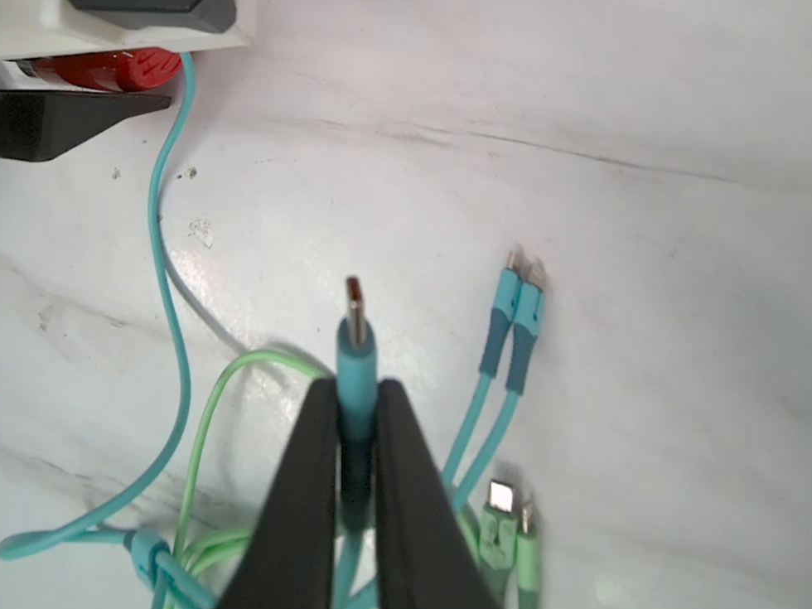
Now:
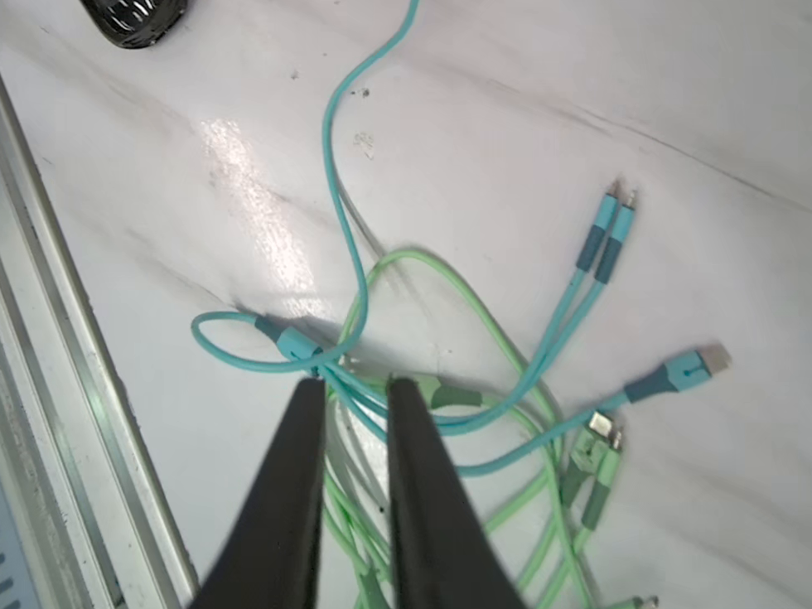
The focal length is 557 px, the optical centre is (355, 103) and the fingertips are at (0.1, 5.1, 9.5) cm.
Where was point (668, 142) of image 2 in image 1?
[518, 138]
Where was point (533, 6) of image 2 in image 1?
[345, 30]
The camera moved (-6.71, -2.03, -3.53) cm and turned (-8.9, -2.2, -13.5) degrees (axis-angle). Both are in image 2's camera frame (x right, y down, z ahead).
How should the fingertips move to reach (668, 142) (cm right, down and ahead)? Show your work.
In image 1: (518, 138)
Lens distortion: small
Corrected for the turn = (518, 138) rotated by (8.9, 2.2, 13.5) degrees = (538, 92)
Shift in x = 538 - 668 = -130 px
Pixels from centre = 538 - 355 = 183 px
Depth = (focal length · move right - pixels from centre · move ahead) / shift = (557 · (-6.71) - 183 · (-3.53)) / (-130) = (-3737.47 - (-645.99)) / (-130) = -3091.48 / (-130) = 23.8 cm
Right of the camera = (x - centre x) · depth / focal length = (668 - 355) · 23.8 / 557 = 13.4 cm
Down from the camera = (y - centre y) · depth / focal length = (142 - 103) · 23.8 / 557 = 1.7 cm
Offset = (right, down, depth) - fingertips = (13.4, 1.7, 23.8) - (0.1, 5.1, 9.5) = (13.3, -3.4, 14.3) cm
Would closing now pinch that exact spot? no
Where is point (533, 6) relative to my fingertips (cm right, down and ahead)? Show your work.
In image 1: (345, 30)
Lens distortion: small
Corrected for the turn = (345, 30) rotated by (8.9, 2.2, 13.5) degrees = (395, -58)
Shift in x = 395 - 533 = -138 px
Pixels from centre = 395 - 355 = 40 px
Depth = (focal length · move right - pixels from centre · move ahead) / shift = (557 · (-6.71) - 40 · (-3.53)) / (-138) = (-3737.47 - (-141.2)) / (-138) = -3596.27 / (-138) = 26.1 cm
Right of the camera ≈ 8.3 cm
Down from the camera ≈ -4.3 cm
Offset = (right, down, depth) - fingertips = (8.3, -4.3, 26.1) - (0.1, 5.1, 9.5) = (8.2, -9.4, 16.6) cm
Would closing now pinch that exact spot? no
